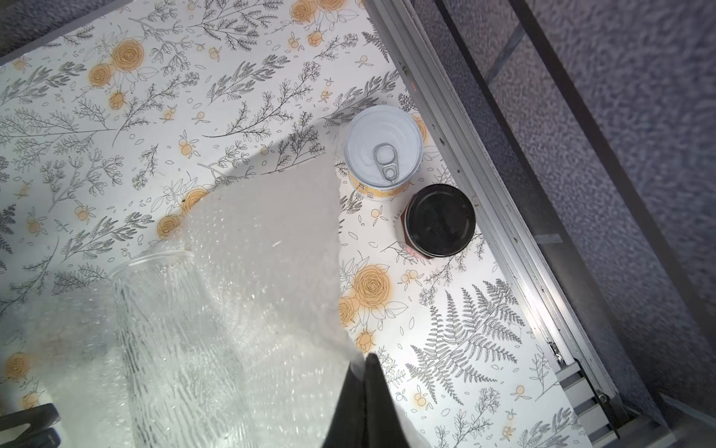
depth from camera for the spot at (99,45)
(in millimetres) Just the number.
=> 316
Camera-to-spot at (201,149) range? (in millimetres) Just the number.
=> 302
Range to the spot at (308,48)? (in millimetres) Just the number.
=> 313
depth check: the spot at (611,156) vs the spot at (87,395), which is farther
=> spot at (87,395)
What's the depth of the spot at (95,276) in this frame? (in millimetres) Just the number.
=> 288
